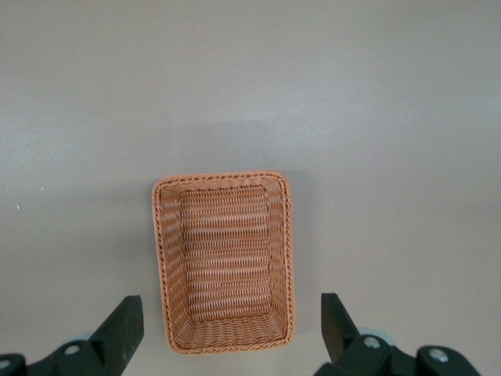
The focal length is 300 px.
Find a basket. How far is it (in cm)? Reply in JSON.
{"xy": [223, 223], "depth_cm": 60.1}
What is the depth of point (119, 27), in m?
0.551
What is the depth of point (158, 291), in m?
0.617
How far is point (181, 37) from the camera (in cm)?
55.6
